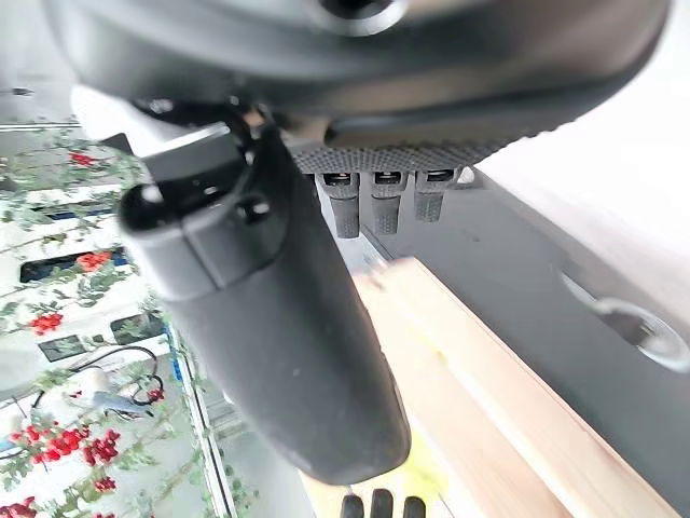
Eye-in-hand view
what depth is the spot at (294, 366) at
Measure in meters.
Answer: Roughly 0.065 meters.
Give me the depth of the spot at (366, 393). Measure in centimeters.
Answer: Close to 7.6 centimeters.
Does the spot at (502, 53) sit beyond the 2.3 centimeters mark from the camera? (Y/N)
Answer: Y.
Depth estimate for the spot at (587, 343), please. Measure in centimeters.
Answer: It's about 38.0 centimeters away.
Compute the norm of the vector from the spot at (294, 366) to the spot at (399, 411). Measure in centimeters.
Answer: About 4.1 centimeters.
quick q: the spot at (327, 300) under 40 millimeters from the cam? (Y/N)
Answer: N.
